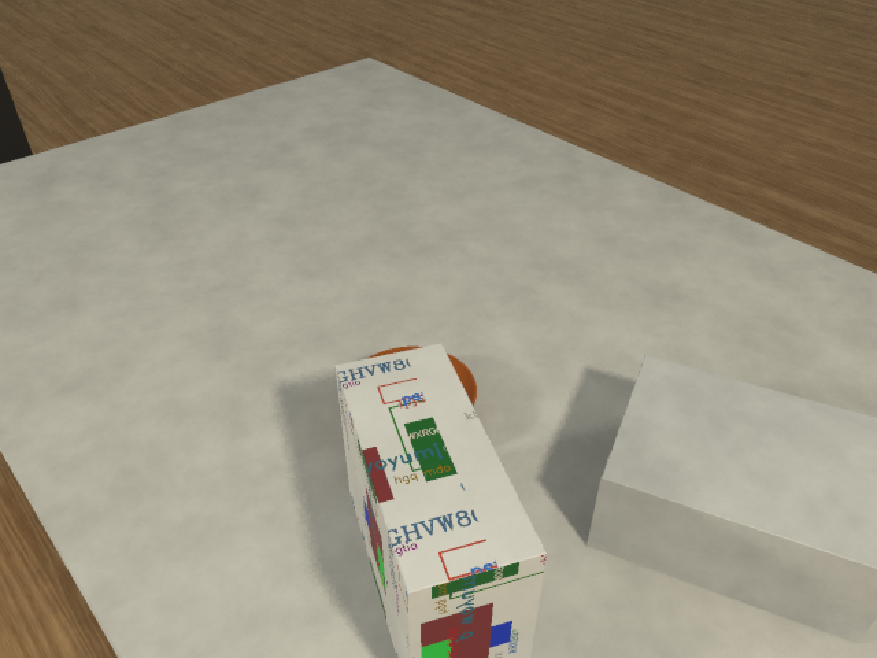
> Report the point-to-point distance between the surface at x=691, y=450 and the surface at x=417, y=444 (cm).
23.2 centimetres
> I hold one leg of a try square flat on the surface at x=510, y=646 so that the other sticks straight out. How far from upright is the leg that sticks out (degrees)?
90°
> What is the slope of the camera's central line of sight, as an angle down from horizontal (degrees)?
39°
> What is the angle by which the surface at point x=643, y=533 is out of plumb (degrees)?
0°
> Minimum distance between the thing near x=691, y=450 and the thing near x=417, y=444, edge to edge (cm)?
9.2 centimetres
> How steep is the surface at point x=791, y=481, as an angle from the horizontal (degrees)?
0°
